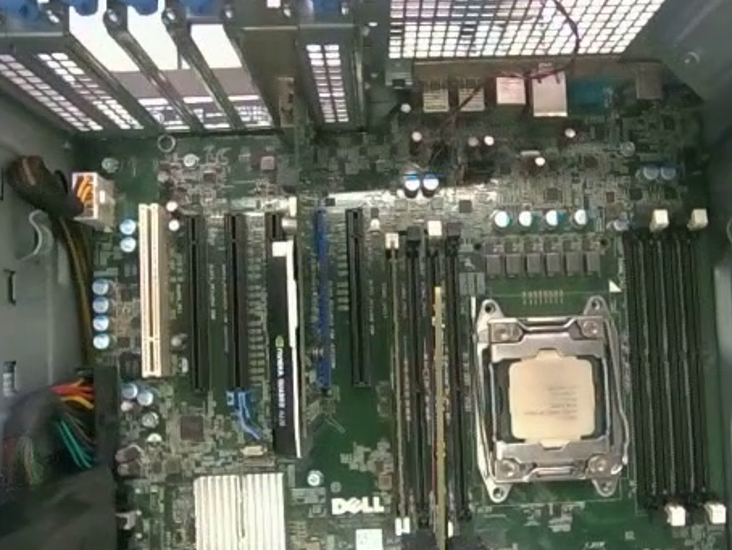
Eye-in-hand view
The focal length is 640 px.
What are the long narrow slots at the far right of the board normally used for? Holding memory (RAM) modules.
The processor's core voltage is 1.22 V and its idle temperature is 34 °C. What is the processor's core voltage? The processor's core voltage is 1.22 V.
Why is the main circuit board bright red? The main circuit board is not red; it is green.
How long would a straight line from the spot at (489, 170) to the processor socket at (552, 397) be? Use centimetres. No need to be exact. 12 cm.
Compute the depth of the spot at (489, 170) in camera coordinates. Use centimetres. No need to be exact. 33 cm.
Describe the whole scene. The photo looks down into an open computer case with a green motherboard inside. There are rows of narrow slots, an upright card, small components and bundles of colored wires at the left. Perforated metal panels run along the top edge.
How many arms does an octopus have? An octopus has eight arms.
